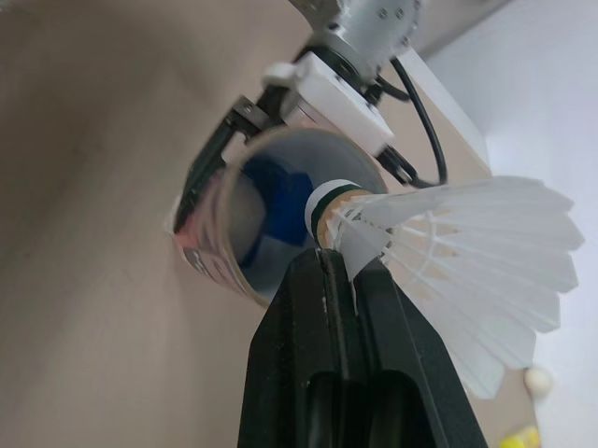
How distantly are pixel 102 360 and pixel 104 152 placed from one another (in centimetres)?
12.3

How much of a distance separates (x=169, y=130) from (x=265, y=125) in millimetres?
99

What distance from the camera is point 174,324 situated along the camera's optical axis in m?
0.222

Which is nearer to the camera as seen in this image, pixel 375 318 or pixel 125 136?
pixel 375 318

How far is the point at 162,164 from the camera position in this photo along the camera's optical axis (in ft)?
0.822

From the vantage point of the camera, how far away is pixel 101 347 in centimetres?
19.2

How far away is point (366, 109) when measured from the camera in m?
0.177

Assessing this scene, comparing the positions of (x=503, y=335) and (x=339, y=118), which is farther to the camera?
(x=339, y=118)

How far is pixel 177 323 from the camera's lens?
0.224 m

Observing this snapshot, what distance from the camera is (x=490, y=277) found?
9.7 centimetres

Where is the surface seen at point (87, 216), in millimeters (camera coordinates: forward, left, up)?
(208, 122, 5)

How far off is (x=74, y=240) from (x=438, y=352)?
0.662 feet

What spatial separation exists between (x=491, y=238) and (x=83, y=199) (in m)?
0.211

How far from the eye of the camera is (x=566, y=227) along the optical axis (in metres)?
0.085

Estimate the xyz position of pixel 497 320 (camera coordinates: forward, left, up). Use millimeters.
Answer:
(102, -55, -27)

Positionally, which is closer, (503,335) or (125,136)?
(503,335)

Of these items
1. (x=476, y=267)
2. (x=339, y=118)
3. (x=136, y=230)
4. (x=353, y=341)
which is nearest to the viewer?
(x=353, y=341)

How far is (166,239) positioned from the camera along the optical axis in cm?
23.6

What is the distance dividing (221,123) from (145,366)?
0.465 ft

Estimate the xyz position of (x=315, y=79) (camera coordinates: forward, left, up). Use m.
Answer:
(0.164, -0.007, 0.066)

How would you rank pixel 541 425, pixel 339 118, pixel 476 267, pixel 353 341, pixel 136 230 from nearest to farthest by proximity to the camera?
pixel 353 341 → pixel 476 267 → pixel 339 118 → pixel 136 230 → pixel 541 425

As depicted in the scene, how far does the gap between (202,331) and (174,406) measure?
0.147 feet

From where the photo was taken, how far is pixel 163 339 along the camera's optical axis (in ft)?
0.706
